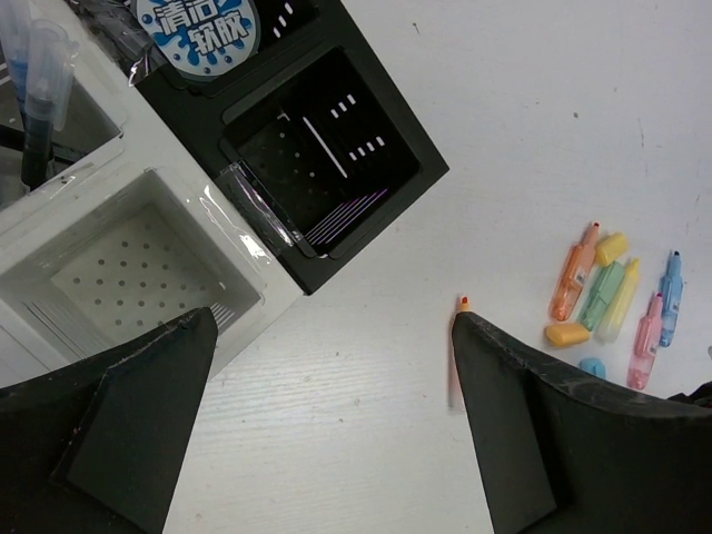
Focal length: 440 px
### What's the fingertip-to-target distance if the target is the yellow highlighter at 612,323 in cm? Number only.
43.8

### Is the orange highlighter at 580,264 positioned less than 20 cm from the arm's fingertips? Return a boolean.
false

